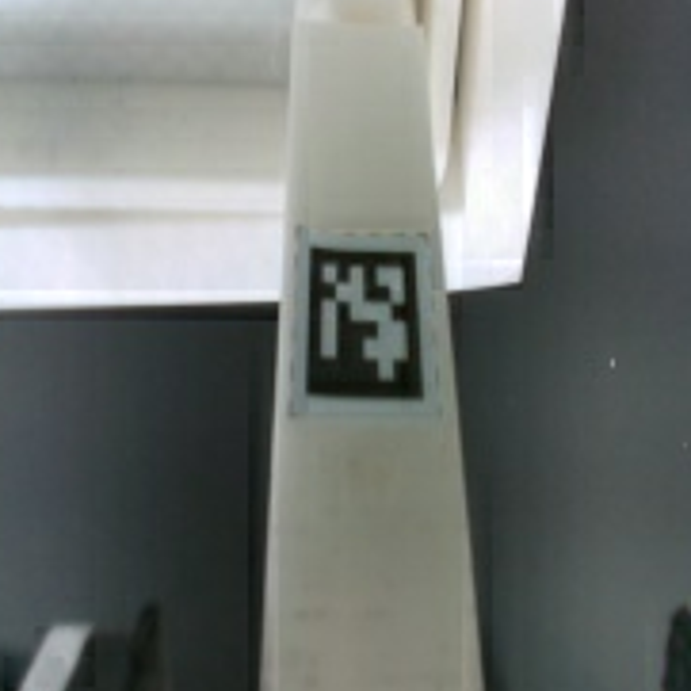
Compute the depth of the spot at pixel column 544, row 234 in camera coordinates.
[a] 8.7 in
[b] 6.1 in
a
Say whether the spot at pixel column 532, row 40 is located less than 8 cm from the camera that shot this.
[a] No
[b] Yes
a
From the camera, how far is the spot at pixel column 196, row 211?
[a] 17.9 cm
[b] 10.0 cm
a
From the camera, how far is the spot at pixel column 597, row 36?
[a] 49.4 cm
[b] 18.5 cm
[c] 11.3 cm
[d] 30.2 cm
b
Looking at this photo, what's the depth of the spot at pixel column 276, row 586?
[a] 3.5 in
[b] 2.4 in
a
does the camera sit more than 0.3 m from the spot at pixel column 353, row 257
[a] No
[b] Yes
a
